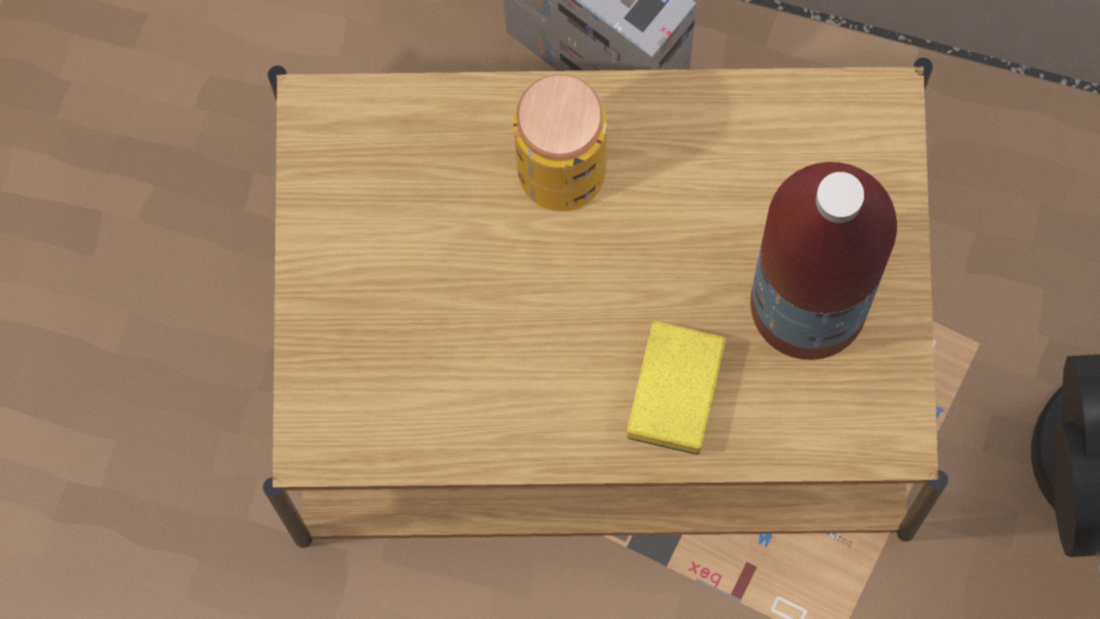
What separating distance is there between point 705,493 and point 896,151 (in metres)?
0.35

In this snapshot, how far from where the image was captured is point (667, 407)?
231.5cm

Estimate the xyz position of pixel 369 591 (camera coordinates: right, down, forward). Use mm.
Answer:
(-147, 229, 2571)

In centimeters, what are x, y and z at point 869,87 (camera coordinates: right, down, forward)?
(24.2, -16.8, 239.8)

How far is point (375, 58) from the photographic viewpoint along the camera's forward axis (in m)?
2.67

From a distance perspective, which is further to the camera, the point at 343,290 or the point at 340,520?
the point at 340,520

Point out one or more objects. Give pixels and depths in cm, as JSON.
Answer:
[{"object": "sponge", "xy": [675, 388], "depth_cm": 231.8}, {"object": "jar", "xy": [560, 142], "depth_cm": 223.7}]

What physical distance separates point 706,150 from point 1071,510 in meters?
0.39

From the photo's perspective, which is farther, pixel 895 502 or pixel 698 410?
pixel 895 502

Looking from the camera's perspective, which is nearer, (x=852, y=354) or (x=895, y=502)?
(x=852, y=354)

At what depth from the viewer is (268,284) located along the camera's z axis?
263.0 cm

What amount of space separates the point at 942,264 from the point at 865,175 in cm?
50.9

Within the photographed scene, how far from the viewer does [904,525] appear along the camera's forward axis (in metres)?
2.52

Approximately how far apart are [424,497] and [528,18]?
0.40 metres

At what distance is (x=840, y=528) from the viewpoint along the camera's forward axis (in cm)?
256.2

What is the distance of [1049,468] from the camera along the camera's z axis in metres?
2.55

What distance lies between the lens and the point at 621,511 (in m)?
2.57

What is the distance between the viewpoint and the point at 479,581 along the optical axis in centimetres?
257.2
